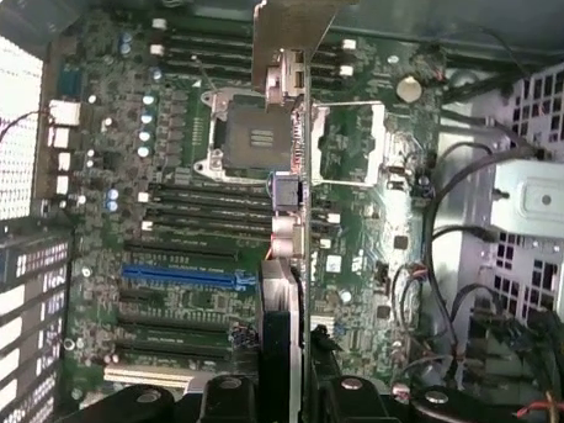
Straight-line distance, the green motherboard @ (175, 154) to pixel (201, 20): 10.9 centimeters.
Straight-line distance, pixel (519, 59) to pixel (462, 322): 21.9 centimeters.
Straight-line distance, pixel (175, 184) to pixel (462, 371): 26.2 centimeters.
